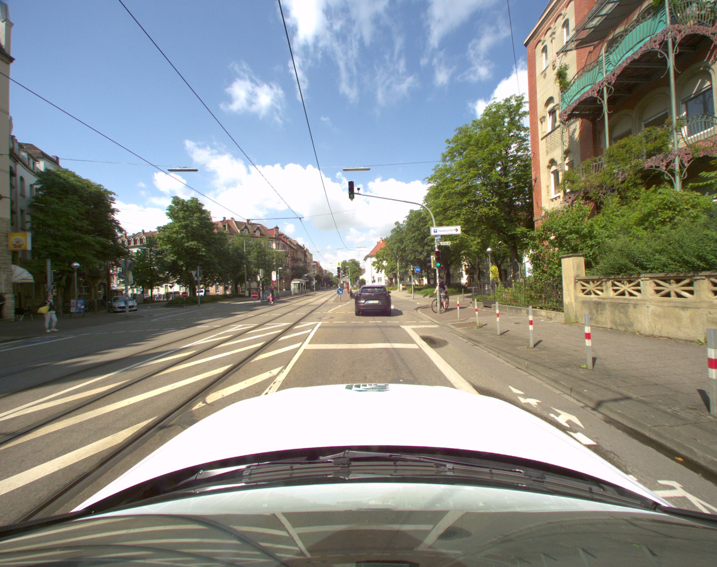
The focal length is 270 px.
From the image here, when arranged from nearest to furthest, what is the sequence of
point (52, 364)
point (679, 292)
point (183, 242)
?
point (679, 292)
point (52, 364)
point (183, 242)

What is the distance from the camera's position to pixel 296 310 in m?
16.9

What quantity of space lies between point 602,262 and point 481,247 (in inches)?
1320

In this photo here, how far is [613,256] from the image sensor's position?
674 cm

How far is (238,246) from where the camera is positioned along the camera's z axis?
43528 mm

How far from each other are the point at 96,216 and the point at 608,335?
42.1m

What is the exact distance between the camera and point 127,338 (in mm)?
9469

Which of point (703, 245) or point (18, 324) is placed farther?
point (18, 324)

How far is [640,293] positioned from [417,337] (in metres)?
5.28

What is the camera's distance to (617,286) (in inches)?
266

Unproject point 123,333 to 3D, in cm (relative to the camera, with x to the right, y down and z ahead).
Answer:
(-975, 205, 1091)

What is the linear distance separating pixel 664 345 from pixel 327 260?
22.9 m

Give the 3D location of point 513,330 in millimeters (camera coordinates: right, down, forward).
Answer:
(4205, 1359, 7528)

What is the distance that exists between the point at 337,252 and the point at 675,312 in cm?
2255

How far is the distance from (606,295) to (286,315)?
41.6 feet

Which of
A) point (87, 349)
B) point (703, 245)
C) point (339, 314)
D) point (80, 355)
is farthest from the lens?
point (339, 314)

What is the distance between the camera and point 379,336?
7.77 metres

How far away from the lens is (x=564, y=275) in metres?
8.26

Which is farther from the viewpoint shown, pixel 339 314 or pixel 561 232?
pixel 339 314

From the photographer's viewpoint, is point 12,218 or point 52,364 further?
point 12,218

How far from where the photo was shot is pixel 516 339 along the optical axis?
255 inches

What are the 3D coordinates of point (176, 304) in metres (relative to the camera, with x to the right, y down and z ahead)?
(-21.38, 2.50, 30.60)

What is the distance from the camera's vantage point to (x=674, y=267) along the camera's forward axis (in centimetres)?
553
